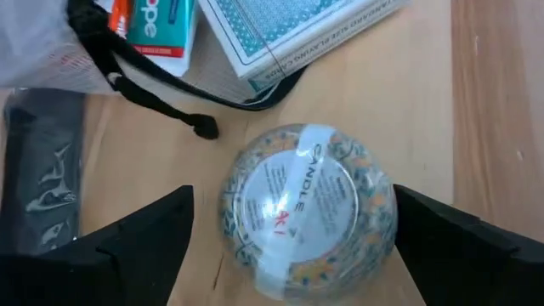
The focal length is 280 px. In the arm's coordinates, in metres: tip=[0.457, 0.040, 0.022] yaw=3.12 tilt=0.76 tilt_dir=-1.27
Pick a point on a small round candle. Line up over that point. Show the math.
Small round candle: pixel (308, 208)
Where the gripper would land: (297, 200)
Gap right in the picture ≈ 0.008 m
Gap up in the picture ≈ -0.006 m
Picture right, in the arm's axes = (cos(yaw), sin(yaw)) = (cos(3.12), sin(3.12)) = (-1.000, 0.022)
Picture up, in the arm's axes = (-sin(yaw), cos(yaw)) = (-0.022, -1.000)
Move = gap right · picture right + gap up · picture up = 0.008 · (-1.000, 0.022) + (-0.006) · (-0.022, -1.000) = (-0.008, 0.006) m
Goal = tip + move = (0.457, 0.040) + (-0.008, 0.006) = (0.449, 0.046) m
Distance to move = √((-0.008)² + 0.006²) = 0.010 m
Already lined up (within 0.02 m)? 0.010 < 0.02, so yes
